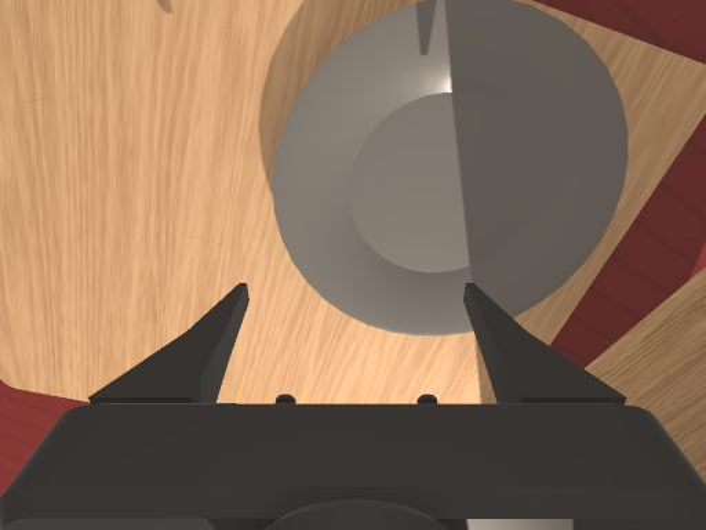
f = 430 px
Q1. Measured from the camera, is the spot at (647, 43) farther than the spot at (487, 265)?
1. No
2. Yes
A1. 1

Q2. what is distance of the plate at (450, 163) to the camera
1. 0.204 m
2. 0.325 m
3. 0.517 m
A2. 1

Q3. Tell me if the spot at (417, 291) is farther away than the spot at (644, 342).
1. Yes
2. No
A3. 2

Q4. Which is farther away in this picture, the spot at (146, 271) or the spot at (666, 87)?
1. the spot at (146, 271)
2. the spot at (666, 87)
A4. 1

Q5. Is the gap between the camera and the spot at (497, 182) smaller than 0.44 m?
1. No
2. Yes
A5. 2

